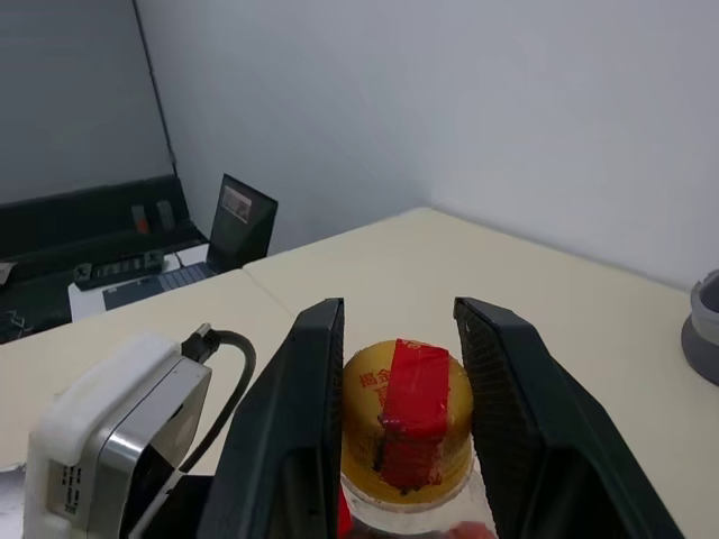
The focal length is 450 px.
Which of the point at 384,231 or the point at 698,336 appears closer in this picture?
the point at 698,336

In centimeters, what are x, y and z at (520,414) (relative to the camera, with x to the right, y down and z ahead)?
(2.4, 2.1, 6.2)

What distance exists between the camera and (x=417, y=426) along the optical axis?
7.4 centimetres

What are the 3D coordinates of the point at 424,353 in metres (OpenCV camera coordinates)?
(0.014, 0.016, 0.088)

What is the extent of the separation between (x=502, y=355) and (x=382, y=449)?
26 millimetres

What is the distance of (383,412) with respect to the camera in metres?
0.08

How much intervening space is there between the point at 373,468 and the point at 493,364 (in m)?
0.03

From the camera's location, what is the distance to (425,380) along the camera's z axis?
8.2 centimetres

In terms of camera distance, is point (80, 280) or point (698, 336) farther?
point (80, 280)

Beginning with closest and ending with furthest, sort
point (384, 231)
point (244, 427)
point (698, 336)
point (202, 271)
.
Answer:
point (244, 427)
point (698, 336)
point (384, 231)
point (202, 271)

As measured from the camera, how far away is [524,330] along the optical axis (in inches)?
2.98

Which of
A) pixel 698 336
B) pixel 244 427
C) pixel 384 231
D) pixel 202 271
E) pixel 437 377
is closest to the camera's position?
pixel 244 427

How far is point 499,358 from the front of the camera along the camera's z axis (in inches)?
2.82

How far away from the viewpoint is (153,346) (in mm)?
124

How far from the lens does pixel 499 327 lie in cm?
7.7

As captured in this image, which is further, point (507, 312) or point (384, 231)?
point (384, 231)

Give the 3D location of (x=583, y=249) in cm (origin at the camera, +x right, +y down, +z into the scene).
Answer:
(33.3, -3.0, 63.1)

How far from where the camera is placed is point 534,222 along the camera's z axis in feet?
2.24

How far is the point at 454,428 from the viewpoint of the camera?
0.08 metres

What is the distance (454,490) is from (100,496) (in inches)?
3.41

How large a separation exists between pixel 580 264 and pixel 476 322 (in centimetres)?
60.8

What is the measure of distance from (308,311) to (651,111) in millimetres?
584

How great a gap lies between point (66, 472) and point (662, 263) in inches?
25.21
